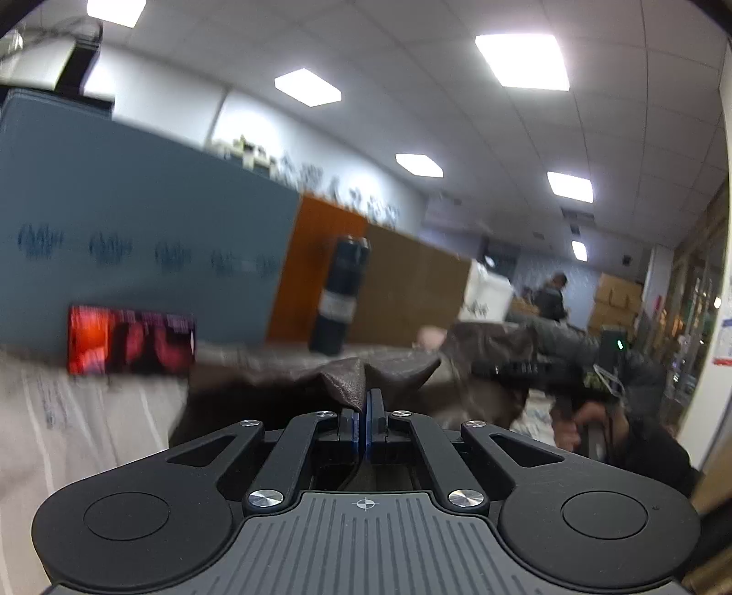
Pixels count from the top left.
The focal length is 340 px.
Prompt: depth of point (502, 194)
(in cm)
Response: 451.5

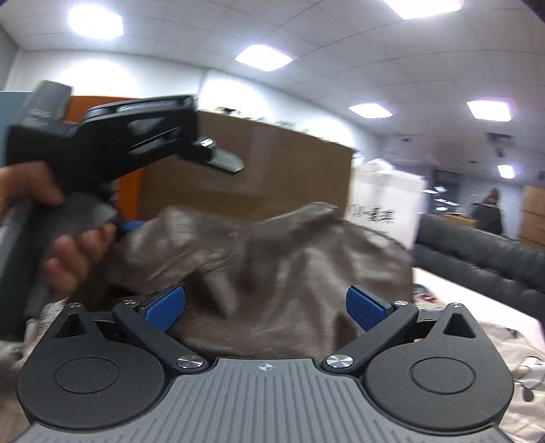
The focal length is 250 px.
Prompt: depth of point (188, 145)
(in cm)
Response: 12.8

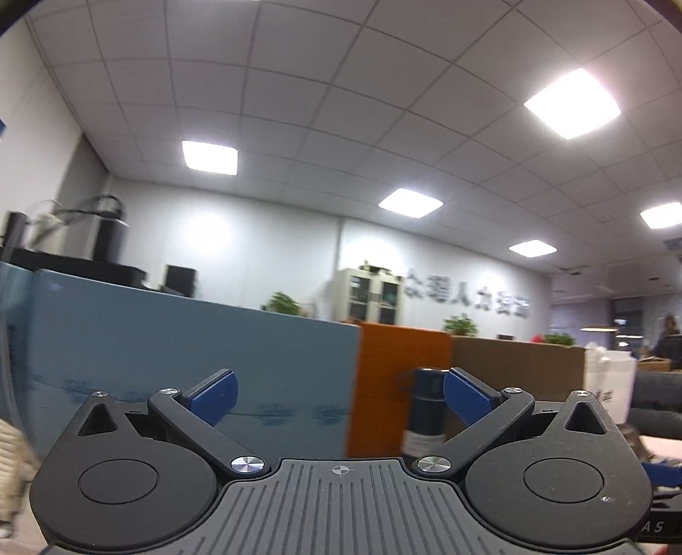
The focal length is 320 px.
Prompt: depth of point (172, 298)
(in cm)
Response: 35.0

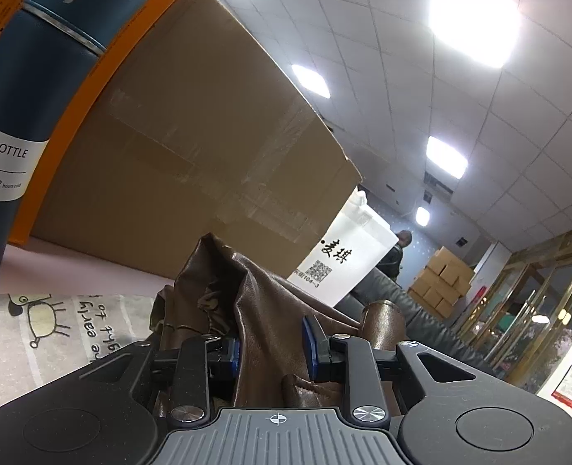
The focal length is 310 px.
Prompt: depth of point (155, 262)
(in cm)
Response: 32.5

